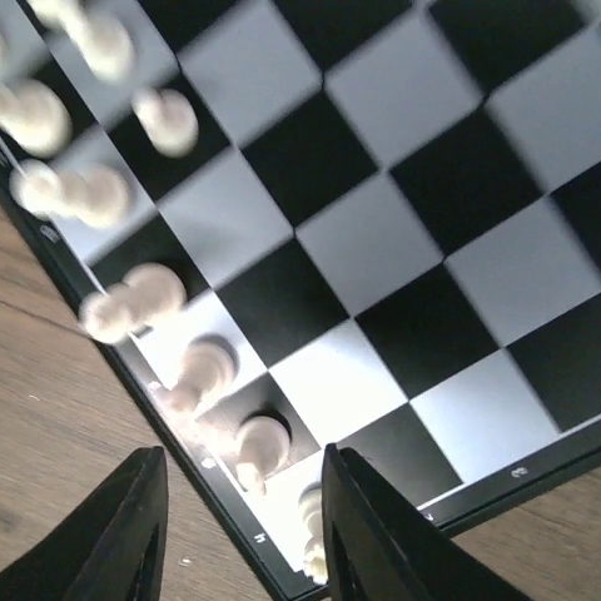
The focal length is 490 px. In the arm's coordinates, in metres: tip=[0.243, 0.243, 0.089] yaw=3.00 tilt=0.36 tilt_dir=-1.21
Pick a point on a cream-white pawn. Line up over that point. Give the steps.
Cream-white pawn: pixel (150, 294)
Where the gripper would land: (278, 383)
Offset right in the picture ≈ -0.035 m
Offset up in the picture ≈ 0.029 m
Picture right, in the arm's axes = (cos(yaw), sin(yaw)) = (cos(3.00), sin(3.00)) = (-0.990, 0.141)
Picture up, in the arm's axes = (-sin(yaw), cos(yaw)) = (-0.141, -0.990)
Move = offset right × picture right + offset up × picture up = -0.035 × (-0.990, 0.141) + 0.029 × (-0.141, -0.990) = (0.031, -0.034) m
Target = tip + move = (0.243, 0.243) + (0.031, -0.034) = (0.274, 0.209) m
Length of the move = √(0.031² + (-0.034)²) = 0.046 m
Already lined up (within 0.02 m)? 0.046 ≥ 0.02, so no
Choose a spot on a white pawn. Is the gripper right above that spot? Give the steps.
White pawn: pixel (164, 112)
Where the gripper would land: (278, 383)
Offset right in the picture ≈ -0.034 m
Offset up in the picture ≈ 0.083 m
Picture right, in the arm's axes = (cos(yaw), sin(yaw)) = (cos(3.00), sin(3.00)) = (-0.990, 0.141)
Picture up, in the arm's axes = (-sin(yaw), cos(yaw)) = (-0.141, -0.990)
Move = offset right × picture right + offset up × picture up = -0.034 × (-0.990, 0.141) + 0.083 × (-0.141, -0.990) = (0.022, -0.087) m
Target = tip + move = (0.243, 0.243) + (0.022, -0.087) = (0.265, 0.156) m
Length of the move = √(0.022² + (-0.087)²) = 0.090 m
Lined up (within 0.02 m)? 0.090 ≥ 0.02, so no
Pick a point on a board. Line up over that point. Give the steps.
Board: pixel (397, 213)
Where the gripper would land: (278, 383)
Offset right in the picture ≈ 0.035 m
Offset up in the picture ≈ 0.053 m
Picture right, in the arm's axes = (cos(yaw), sin(yaw)) = (cos(3.00), sin(3.00)) = (-0.990, 0.141)
Picture up, in the arm's axes = (-sin(yaw), cos(yaw)) = (-0.141, -0.990)
Move = offset right × picture right + offset up × picture up = 0.035 × (-0.990, 0.141) + 0.053 × (-0.141, -0.990) = (-0.042, -0.048) m
Target = tip + move = (0.243, 0.243) + (-0.042, -0.048) = (0.201, 0.195) m
Length of the move = √((-0.042)² + (-0.048)²) = 0.064 m
Already lined up (within 0.02 m)? 0.064 ≥ 0.02, so no
